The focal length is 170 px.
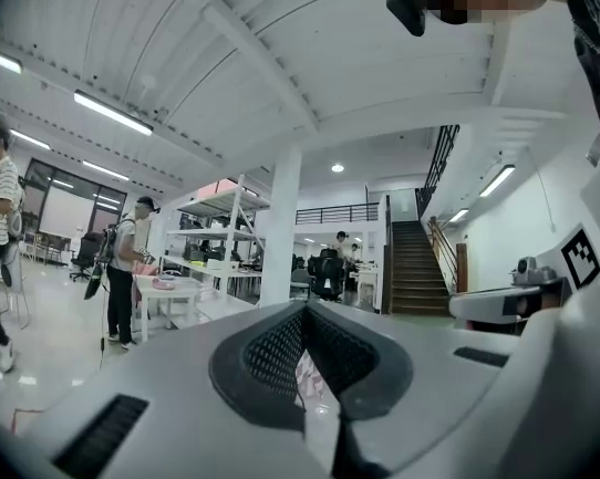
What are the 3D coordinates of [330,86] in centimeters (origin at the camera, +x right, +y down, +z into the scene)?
(30.3, -151.4, 124.7)

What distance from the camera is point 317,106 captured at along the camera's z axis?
1521mm

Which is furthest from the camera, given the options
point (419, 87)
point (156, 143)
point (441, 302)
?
point (441, 302)

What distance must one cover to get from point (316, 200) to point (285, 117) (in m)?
5.981

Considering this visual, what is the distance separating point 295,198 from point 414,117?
1.595 metres

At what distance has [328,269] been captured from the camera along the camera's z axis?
2776 millimetres

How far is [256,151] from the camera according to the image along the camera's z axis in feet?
7.540

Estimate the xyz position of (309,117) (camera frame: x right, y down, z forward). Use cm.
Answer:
(10.0, -132.8, 153.7)

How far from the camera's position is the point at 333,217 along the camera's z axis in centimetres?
723.5

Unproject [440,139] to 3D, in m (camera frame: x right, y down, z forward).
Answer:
(3.119, -2.127, 2.621)

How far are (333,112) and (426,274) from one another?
12.445 feet

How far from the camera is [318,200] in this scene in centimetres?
758.4

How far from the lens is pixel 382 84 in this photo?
3.648 ft

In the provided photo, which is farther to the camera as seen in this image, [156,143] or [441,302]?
[441,302]

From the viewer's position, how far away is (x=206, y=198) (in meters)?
1.875

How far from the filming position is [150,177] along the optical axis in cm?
303.6

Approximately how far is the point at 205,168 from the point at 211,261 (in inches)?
100.04

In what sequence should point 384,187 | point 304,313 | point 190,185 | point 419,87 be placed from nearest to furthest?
point 304,313 → point 419,87 → point 190,185 → point 384,187

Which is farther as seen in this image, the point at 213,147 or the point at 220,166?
the point at 220,166

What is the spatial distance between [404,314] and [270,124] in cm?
373.9

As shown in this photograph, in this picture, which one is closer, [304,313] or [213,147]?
[304,313]

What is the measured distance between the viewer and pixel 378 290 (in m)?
2.957

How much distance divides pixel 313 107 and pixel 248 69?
2.685 feet
